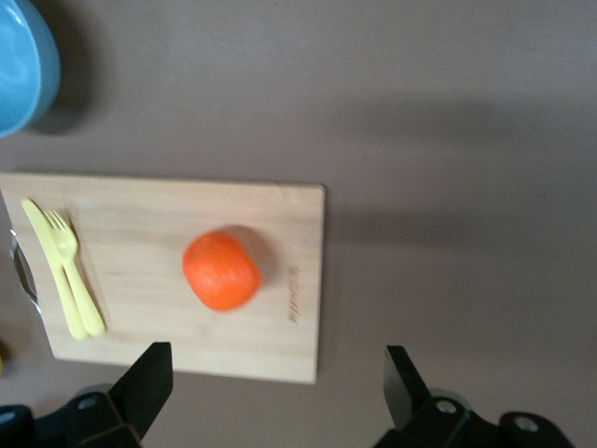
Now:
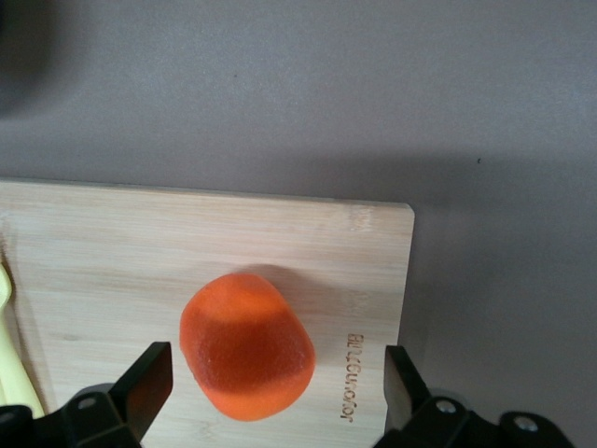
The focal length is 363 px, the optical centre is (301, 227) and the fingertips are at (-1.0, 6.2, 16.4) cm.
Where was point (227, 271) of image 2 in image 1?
[209, 229]
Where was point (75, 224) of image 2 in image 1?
[114, 202]
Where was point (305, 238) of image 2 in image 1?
[257, 208]
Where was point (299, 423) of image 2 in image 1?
[264, 324]
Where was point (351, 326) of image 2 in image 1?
[290, 262]
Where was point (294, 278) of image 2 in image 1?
[252, 232]
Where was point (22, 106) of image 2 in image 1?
[76, 127]
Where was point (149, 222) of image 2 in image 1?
[160, 200]
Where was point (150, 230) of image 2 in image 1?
[161, 204]
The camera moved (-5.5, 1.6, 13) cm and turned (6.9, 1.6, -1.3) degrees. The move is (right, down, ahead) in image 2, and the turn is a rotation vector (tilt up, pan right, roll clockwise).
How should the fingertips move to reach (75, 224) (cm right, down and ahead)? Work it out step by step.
Same point in image 1: (114, 202)
Lens distortion: small
Corrected for the turn = (114, 202) rotated by (-6.9, -1.6, 1.3) degrees = (101, 241)
Disparity in x = 101 − 75 = 26 px
Pixels from centre = 101 − 301 = -200 px
Depth = (focal length × move right − pixels from centre × move ahead) / disparity = (363 × (-5.5) − (-200) × 13) / 26 = (-1996.5 − (-2600)) / 26 = 603.5 / 26 = 23.2 cm
Right of the camera ≈ -14.7 cm
Down from the camera ≈ -0.2 cm
Offset = (right, down, depth) − fingertips = (-14.7, -0.2, 23.2) − (-1.0, 6.2, 16.4) = (-13.7, -6.4, 6.8) cm
Would the fingertips close on that exact spot? no
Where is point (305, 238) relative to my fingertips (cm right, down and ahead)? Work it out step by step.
Same point in image 1: (257, 208)
Lens distortion: small
Corrected for the turn = (257, 208) rotated by (-6.9, -1.6, 1.3) degrees = (247, 251)
Disparity in x = 247 − 305 = -58 px
Pixels from centre = 247 − 301 = -54 px
Depth = (focal length × move right − pixels from centre × move ahead) / disparity = (363 × (-5.5) − (-54) × 13) / (-58) = (-1996.5 − (-702)) / (-58) = -1294.5 / (-58) = 22.3 cm
Right of the camera = (x − centre x) × depth / focal length = (305 − 301) × 22.3 / 363 = 0.2 cm
Down from the camera = (y − centre y) × depth / focal length = (238 − 227) × 22.3 / 363 = 0.7 cm
Offset = (right, down, depth) − fingertips = (0.2, 0.7, 22.3) − (-1.0, 6.2, 16.4) = (1.2, -5.5, 5.9) cm
Would the fingertips close on that exact spot? no
